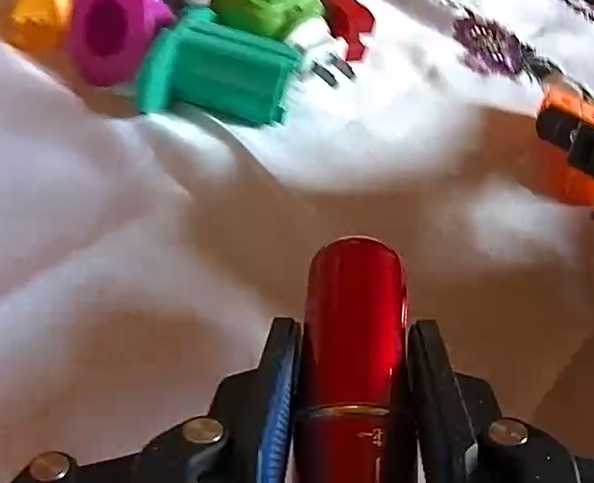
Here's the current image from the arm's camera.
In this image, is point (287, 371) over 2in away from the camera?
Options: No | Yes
Yes
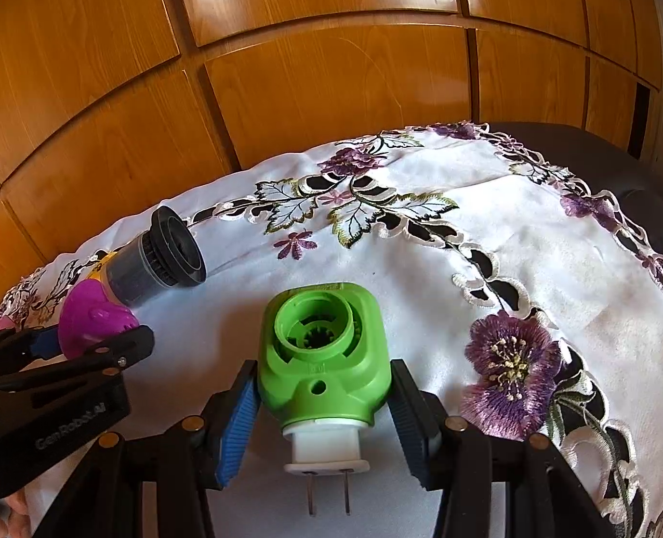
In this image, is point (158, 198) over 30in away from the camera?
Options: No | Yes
No
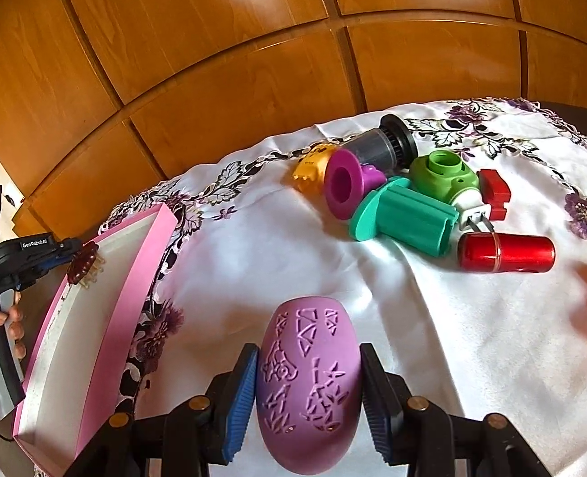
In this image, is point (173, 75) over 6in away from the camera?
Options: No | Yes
Yes
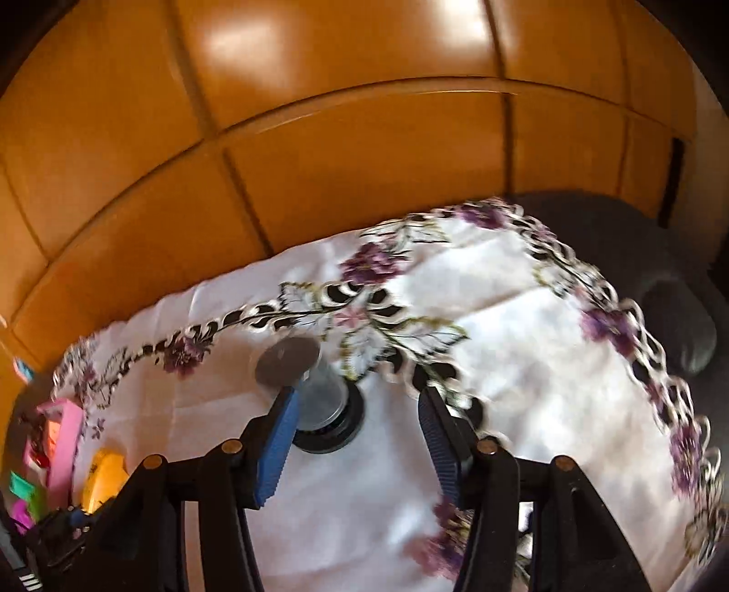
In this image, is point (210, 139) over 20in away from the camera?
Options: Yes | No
No
